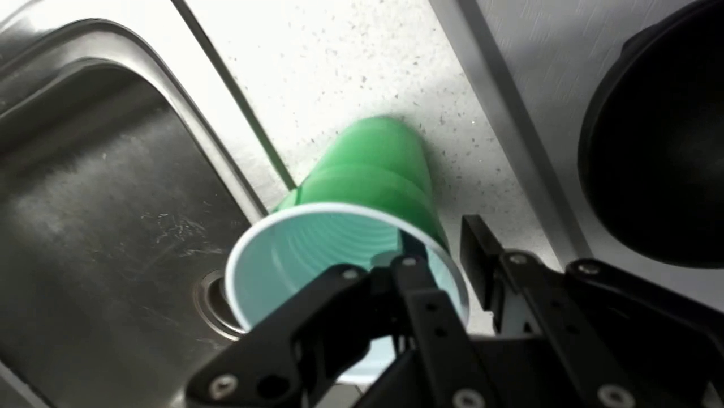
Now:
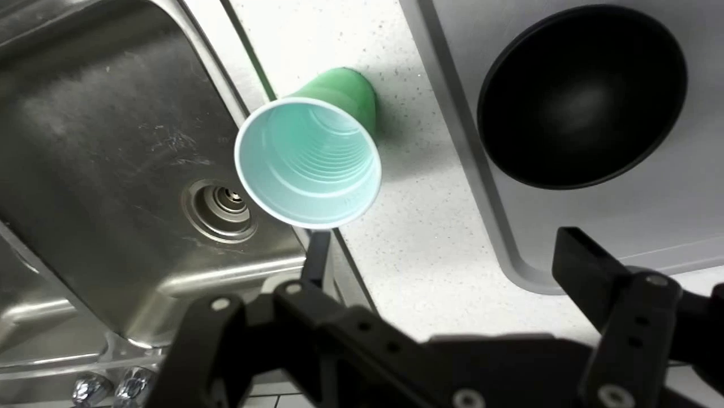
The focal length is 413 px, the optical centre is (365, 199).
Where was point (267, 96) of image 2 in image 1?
[274, 168]
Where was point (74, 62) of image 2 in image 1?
[68, 152]
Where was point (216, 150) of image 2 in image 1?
[228, 236]
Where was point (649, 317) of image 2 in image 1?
on the gripper
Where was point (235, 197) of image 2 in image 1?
hidden
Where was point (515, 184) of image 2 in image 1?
[623, 256]
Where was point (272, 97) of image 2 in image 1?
[281, 171]
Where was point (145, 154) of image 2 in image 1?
[150, 247]
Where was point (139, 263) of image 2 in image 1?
[149, 373]
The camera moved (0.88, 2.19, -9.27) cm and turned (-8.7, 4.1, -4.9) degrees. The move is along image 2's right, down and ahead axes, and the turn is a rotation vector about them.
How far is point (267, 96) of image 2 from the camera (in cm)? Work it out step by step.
Match in image 1: (274, 168)
Lens distortion: small
Without the rotation = (274, 168) rotated by (8.7, -4.1, 4.9) degrees = (246, 93)
Parallax in x = 246 − 267 = -21 px
Pixels from centre = 246 − 365 = -119 px
Depth = (focal length × move right − pixels from centre × move ahead) / parallax = (413 × 0.88 − (-119) × (-9.27)) / (-21) = (363.44 − 1103.13) / (-21) = -739.69 / (-21) = 35.2 cm
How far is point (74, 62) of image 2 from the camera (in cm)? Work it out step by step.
Match in image 1: (68, 152)
Lens distortion: small
Without the rotation = (68, 152) rotated by (8.7, -4.1, 4.9) degrees = (17, 53)
Parallax in x = 17 − 74 = -57 px
Pixels from centre = 17 − 365 = -348 px
Depth = (focal length × move right − pixels from centre × move ahead) / parallax = (413 × 0.88 − (-348) × (-9.27)) / (-57) = (363.44 − 3225.96) / (-57) = -2862.52 / (-57) = 50.2 cm
